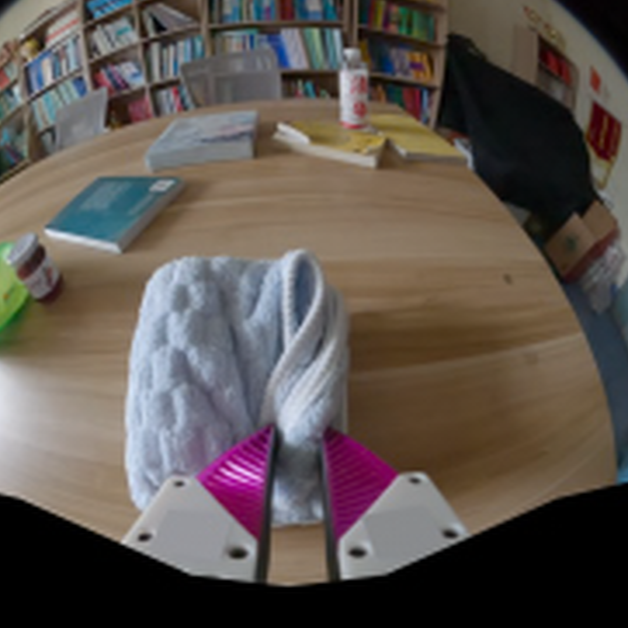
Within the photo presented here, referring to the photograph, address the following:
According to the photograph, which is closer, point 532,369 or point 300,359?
point 300,359

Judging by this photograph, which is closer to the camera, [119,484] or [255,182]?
[119,484]

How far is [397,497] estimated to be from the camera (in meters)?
0.087

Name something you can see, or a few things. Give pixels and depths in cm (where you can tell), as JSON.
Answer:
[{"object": "dark chair", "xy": [529, 140]}, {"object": "towel", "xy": [237, 369]}, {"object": "teal book", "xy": [116, 213], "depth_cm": 37.4}, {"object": "back wall we saw bookshelves", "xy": [213, 22]}, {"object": "white bottle", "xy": [352, 88], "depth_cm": 49.0}, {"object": "round wooden table", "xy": [473, 359], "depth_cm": 27.6}]

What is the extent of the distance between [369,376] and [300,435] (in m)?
0.135

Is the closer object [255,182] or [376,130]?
[255,182]

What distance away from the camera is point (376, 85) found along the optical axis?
1.458 m

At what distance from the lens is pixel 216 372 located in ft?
0.517

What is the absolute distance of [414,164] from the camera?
52.0cm

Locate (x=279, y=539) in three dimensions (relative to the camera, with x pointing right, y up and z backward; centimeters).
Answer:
(-2.2, -16.8, -17.8)

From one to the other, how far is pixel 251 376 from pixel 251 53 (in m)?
1.438

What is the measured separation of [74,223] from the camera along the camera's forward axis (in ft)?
1.202

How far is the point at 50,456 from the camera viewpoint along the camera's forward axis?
183mm

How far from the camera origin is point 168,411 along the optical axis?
142 millimetres

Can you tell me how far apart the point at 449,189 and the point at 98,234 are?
57.9cm

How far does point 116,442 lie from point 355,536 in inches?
9.33

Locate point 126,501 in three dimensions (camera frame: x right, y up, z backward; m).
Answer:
(-0.151, -0.158, -0.178)

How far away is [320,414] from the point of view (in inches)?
5.67
